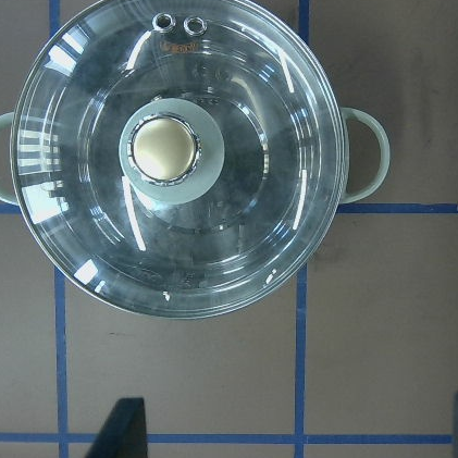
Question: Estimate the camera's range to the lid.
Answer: 0.432 m

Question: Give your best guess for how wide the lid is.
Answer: 0.239 m

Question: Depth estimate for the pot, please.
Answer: 0.366 m

